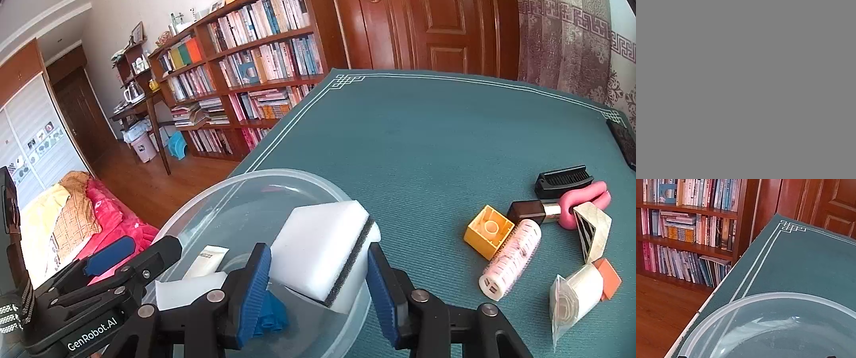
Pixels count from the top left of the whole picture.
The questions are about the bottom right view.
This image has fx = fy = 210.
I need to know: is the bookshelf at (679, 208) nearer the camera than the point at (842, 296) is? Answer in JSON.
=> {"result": false}
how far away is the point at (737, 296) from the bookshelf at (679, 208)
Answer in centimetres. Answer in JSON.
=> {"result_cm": 111.6}
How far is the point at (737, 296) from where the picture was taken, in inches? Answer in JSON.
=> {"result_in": 10.9}
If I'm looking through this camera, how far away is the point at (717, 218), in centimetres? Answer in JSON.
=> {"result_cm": 122.3}
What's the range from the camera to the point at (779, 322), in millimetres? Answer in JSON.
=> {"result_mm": 223}
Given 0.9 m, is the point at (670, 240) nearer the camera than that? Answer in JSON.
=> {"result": false}
